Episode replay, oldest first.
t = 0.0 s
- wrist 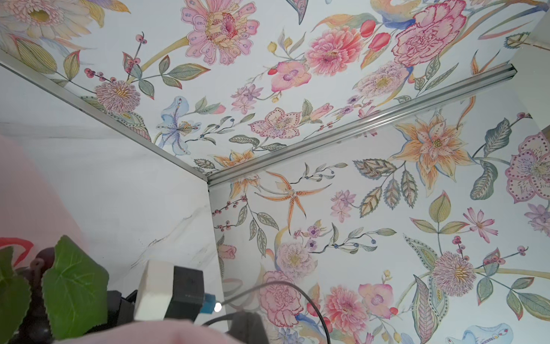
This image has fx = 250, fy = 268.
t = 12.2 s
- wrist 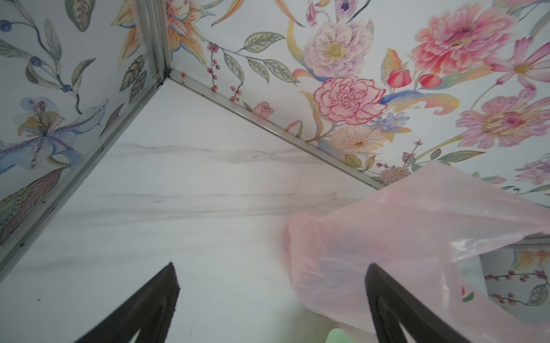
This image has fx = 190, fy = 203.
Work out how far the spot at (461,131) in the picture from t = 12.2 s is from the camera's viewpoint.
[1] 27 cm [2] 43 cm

2

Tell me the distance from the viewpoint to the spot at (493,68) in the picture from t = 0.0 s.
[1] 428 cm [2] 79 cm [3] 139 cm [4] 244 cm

2

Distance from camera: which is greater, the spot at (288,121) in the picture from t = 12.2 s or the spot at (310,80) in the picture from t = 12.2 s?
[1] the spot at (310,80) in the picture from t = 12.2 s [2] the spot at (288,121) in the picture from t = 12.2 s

2

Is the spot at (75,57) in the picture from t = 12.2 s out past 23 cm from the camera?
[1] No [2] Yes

2

